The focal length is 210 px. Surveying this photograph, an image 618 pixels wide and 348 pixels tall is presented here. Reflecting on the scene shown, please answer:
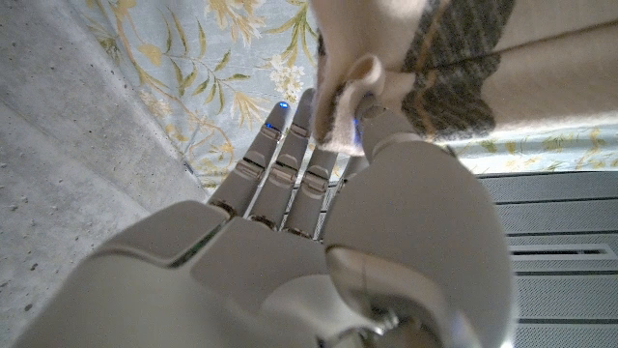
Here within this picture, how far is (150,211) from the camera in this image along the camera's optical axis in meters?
0.568

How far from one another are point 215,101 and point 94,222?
13.36 inches

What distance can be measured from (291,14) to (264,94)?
0.161 m

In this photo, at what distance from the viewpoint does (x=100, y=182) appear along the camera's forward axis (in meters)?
0.451

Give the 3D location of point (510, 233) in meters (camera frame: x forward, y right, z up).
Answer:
(1.280, 1.179, -0.286)

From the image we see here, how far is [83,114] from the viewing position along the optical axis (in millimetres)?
426

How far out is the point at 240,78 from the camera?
46.5 cm

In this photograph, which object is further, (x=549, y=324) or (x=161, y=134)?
(x=549, y=324)

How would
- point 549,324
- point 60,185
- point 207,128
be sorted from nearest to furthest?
point 60,185 → point 207,128 → point 549,324

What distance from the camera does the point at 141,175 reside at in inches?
21.50

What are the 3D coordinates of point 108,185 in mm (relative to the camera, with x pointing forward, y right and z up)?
(466, -444, -7)

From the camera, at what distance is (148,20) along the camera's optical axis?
393 millimetres

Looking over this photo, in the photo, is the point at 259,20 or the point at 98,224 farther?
the point at 98,224

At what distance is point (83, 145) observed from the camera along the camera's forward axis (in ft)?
1.388

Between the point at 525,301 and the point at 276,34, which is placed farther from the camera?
the point at 525,301

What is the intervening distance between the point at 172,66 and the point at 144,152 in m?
0.236

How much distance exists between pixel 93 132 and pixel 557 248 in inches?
78.92

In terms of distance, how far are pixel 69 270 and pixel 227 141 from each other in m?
0.387

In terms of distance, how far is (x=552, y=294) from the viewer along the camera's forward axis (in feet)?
3.548

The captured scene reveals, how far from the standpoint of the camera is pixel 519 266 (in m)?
1.182

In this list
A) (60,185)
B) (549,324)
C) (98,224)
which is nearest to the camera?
(60,185)

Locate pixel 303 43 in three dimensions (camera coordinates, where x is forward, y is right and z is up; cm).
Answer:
(40.7, -1.8, 24.3)

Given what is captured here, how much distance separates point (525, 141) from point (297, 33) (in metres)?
0.619
